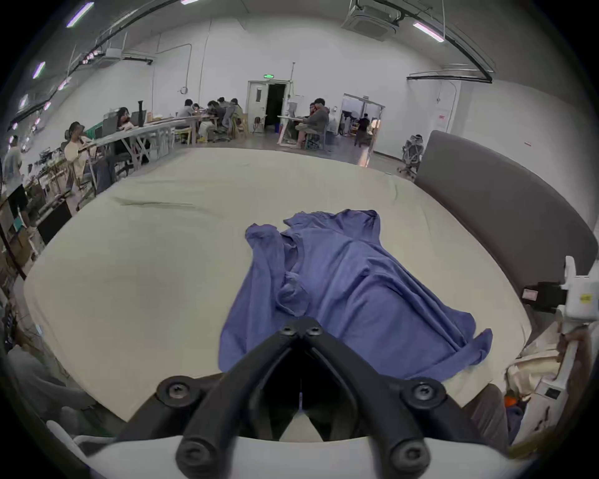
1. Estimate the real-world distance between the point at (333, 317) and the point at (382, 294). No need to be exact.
About 11 centimetres.
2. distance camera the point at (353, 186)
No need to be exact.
About 81 centimetres.
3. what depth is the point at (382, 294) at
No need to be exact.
About 32 centimetres.
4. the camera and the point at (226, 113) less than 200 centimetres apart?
No.
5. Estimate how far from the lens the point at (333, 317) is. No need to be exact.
About 28 centimetres.
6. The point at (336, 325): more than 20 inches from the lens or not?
No.
